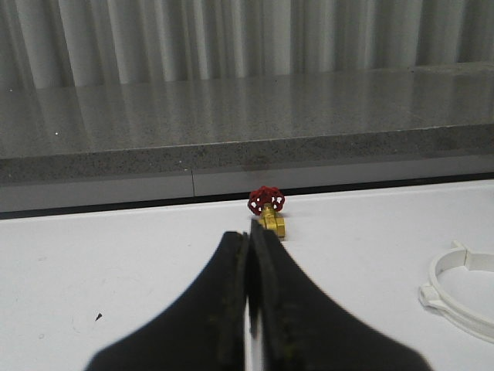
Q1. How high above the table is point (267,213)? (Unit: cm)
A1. approx. 2.6 cm

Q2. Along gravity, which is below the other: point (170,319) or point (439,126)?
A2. point (439,126)

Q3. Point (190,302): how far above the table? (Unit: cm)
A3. approx. 21.6 cm

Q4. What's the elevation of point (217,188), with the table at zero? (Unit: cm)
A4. approx. 1.9 cm

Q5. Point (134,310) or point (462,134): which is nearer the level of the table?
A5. point (134,310)

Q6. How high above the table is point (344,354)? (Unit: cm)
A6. approx. 22.0 cm

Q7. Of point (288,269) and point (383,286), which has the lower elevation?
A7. point (383,286)

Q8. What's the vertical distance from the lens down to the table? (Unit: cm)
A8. approx. 27.0 cm

